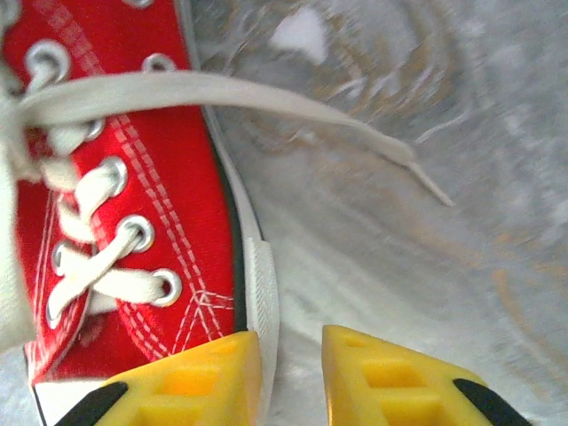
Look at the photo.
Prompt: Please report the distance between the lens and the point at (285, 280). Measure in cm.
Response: 12.6

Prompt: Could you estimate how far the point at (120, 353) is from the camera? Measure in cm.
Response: 9.8

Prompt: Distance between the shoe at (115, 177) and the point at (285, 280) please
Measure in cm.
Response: 6.6

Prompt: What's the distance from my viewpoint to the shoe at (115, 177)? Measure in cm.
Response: 9.0

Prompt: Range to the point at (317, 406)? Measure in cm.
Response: 12.4

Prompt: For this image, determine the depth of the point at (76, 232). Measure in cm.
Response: 9.6

